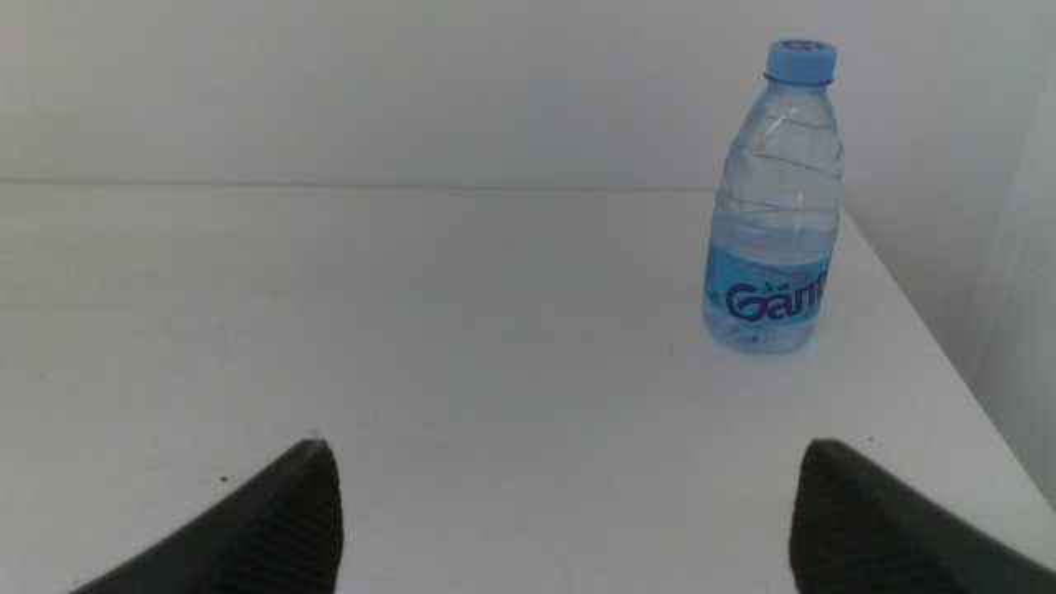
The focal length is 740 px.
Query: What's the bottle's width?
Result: About 2.4 inches
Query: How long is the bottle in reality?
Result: About 6.5 inches
